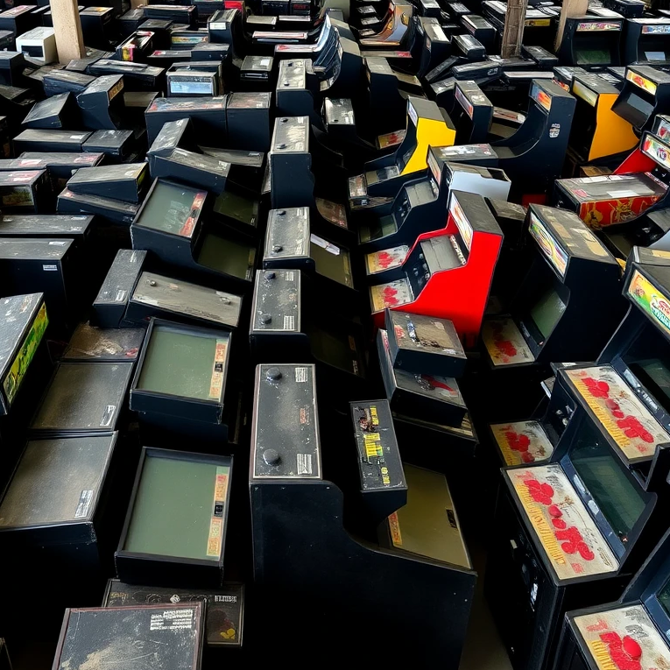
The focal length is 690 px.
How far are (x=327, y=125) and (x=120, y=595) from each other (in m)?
4.52

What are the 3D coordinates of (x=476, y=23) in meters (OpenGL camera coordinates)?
(1.73, 3.84, -8.46)

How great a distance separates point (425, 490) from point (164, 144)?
302cm

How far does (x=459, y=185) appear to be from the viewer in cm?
438

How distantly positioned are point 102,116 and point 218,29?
7.82ft

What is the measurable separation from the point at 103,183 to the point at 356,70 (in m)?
3.10

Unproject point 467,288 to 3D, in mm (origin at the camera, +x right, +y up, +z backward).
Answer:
(689, 245, -3649)

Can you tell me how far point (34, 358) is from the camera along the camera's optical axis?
320cm

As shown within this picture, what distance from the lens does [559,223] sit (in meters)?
3.63

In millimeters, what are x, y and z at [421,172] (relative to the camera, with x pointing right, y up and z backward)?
(613, 1162, -4908)

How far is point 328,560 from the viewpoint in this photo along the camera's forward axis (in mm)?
2504

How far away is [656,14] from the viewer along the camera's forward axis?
853 centimetres

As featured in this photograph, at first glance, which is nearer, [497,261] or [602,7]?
[497,261]

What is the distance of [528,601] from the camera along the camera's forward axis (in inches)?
112

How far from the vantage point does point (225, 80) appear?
674 centimetres

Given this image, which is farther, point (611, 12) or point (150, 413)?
point (611, 12)

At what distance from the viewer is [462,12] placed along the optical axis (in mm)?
9313

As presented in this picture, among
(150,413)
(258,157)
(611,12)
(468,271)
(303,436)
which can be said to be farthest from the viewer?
(611,12)

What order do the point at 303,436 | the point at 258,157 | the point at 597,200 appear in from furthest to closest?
the point at 258,157 → the point at 597,200 → the point at 303,436

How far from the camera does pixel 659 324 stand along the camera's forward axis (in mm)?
2615

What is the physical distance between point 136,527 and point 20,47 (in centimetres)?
638

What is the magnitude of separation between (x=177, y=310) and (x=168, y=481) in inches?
41.6

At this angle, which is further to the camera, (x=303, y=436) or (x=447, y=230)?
(x=447, y=230)
